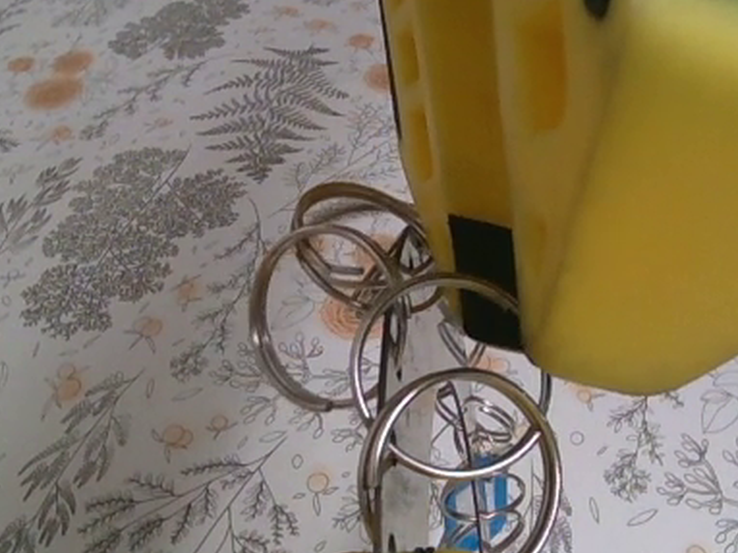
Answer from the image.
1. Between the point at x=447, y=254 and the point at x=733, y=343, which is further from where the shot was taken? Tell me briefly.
It would be the point at x=447, y=254.
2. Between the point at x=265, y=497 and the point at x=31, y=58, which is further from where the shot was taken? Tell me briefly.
It would be the point at x=31, y=58.
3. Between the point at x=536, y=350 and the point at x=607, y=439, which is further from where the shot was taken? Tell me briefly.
It would be the point at x=607, y=439.
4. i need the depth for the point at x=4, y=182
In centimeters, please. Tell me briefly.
About 46 cm.
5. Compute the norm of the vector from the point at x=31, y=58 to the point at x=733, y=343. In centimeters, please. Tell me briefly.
It comes to 60 cm.
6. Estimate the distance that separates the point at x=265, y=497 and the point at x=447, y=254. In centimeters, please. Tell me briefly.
23 cm or so.
